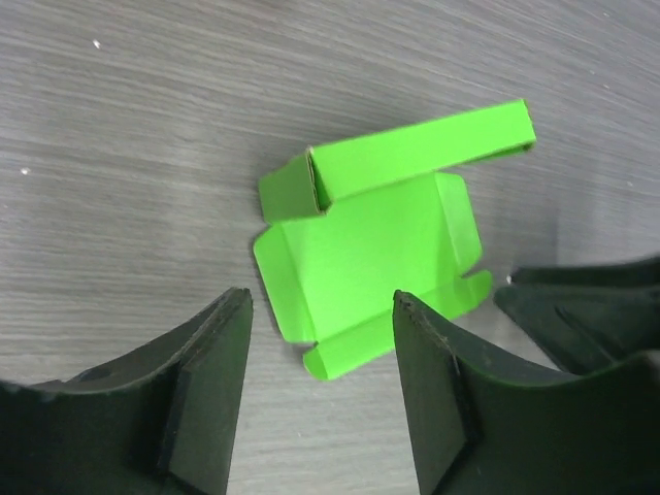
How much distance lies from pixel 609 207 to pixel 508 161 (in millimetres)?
125

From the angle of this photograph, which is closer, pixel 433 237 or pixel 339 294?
pixel 339 294

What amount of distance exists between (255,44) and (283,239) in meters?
0.114

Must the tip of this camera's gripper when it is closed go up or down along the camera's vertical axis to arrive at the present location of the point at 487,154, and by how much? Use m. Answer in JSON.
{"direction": "up", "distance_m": 0.064}

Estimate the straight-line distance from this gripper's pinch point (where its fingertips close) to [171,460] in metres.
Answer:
0.083

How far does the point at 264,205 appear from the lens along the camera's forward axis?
229 millimetres

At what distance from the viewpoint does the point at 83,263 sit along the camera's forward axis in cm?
19.9

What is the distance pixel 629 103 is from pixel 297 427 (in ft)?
1.310

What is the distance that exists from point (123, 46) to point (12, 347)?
6.18 inches

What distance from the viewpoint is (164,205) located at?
0.214 m

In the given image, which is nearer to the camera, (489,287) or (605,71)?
(489,287)

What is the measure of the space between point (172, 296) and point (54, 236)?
2.46 inches

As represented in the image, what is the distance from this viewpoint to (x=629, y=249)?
1.201 ft

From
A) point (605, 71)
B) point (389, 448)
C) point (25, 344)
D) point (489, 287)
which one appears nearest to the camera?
point (25, 344)

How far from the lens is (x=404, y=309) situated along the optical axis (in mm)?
126

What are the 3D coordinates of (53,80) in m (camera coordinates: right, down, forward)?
(-0.135, -0.082, 0.194)

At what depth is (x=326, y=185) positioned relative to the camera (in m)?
0.163

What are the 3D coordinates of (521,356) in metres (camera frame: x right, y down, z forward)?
(0.149, 0.083, 0.315)

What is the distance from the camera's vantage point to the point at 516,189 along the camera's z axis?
312 millimetres

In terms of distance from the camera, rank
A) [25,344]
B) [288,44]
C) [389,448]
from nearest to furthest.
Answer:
[25,344]
[288,44]
[389,448]

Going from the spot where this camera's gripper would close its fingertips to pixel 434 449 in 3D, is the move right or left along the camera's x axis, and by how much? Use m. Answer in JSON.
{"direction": "right", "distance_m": 0.027}

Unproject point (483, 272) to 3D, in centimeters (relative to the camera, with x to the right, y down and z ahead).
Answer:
(11.2, 1.7, 29.7)

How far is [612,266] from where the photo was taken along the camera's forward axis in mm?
271

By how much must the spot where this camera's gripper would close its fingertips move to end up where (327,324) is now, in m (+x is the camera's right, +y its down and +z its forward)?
(0.001, 0.028, 0.100)

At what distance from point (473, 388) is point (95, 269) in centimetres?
19.5

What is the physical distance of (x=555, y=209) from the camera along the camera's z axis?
0.329 metres

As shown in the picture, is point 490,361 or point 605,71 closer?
point 490,361
